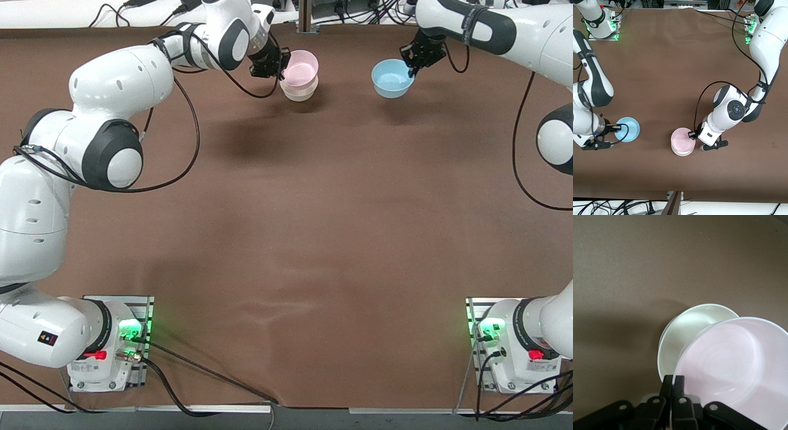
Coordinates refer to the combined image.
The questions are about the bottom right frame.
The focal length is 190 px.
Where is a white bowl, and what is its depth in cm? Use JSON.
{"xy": [684, 332], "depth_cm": 24.0}
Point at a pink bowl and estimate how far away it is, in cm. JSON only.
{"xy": [742, 366], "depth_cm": 19.1}
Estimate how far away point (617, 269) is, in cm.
20.4
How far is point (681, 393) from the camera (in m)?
0.131
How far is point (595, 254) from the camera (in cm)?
19.5
